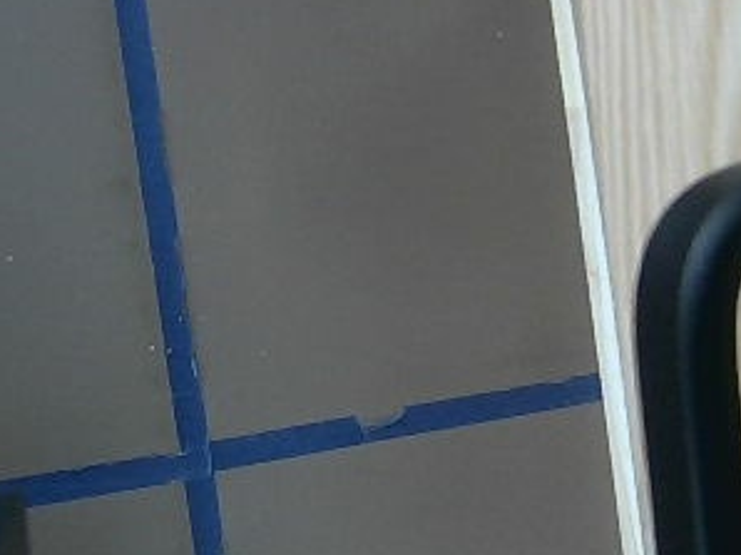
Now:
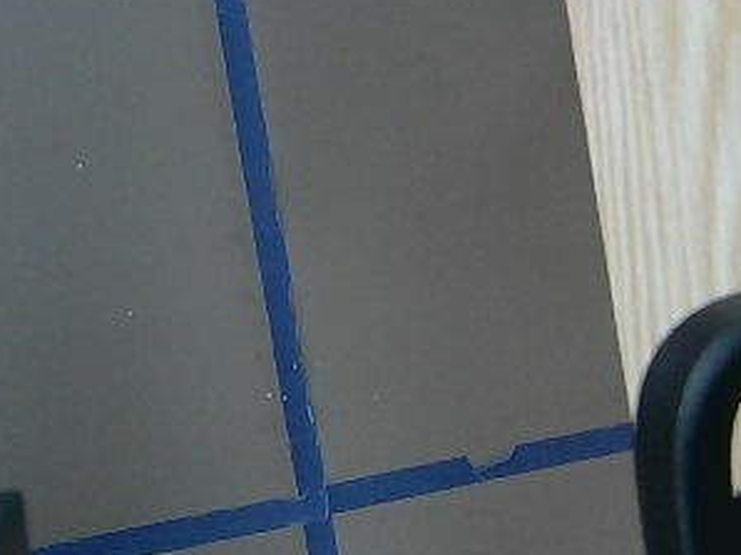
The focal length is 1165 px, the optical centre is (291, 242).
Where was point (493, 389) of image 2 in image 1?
[384, 349]
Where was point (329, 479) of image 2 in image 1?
[212, 435]
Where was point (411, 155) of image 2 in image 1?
[306, 106]
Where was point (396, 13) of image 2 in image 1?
out of view
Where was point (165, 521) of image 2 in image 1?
[41, 474]
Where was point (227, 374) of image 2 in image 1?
[109, 325]
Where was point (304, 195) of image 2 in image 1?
[194, 143]
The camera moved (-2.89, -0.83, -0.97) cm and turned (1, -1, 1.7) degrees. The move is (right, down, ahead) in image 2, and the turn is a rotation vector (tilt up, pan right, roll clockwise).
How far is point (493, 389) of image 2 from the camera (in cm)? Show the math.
Same point in image 1: (384, 349)
Lens distortion: small
Without the rotation = (384, 349) rotated by (-1, 1, -1.7) degrees = (408, 367)
Shift in x = 408 - 493 = -85 px
Pixels from centre = 408 - 291 = 117 px
Depth = (focal length * move right - pixels from centre * move ahead) / shift = (1165 * (-2.89) - 117 * (-0.97)) / (-85) = (-3366.85 - (-113.49)) / (-85) = -3253.36 / (-85) = 38.3 cm
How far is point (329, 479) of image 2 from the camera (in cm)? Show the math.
Same point in image 1: (212, 435)
Lens distortion: small
Without the rotation = (212, 435) rotated by (-1, 1, -1.7) degrees = (238, 458)
Shift in x = 238 - 329 = -91 px
Pixels from centre = 238 - 291 = -53 px
Depth = (focal length * move right - pixels from centre * move ahead) / shift = (1165 * (-2.89) - (-53) * (-0.97)) / (-91) = (-3366.85 - 51.41) / (-91) = -3418.26 / (-91) = 37.6 cm
